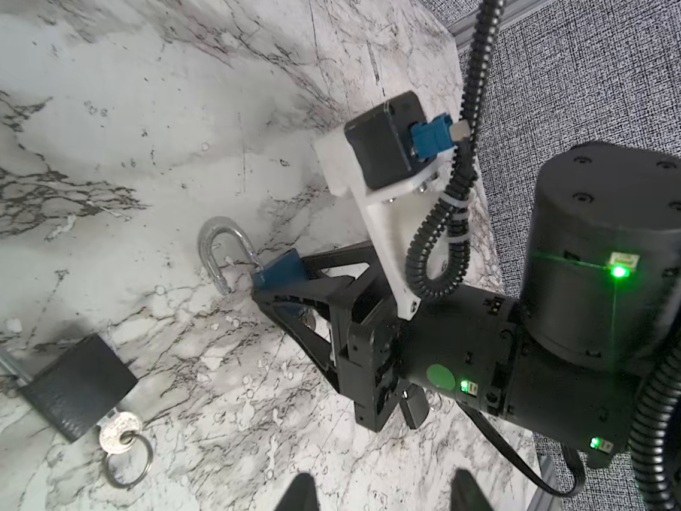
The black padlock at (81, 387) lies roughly 14.2 centimetres from the fingertips.
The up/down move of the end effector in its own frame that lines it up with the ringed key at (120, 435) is 5.6 centimetres down.
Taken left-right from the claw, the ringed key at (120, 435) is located 11.5 centimetres to the left.
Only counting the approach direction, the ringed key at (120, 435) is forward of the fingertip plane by 6.8 centimetres.
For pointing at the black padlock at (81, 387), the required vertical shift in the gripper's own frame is down.
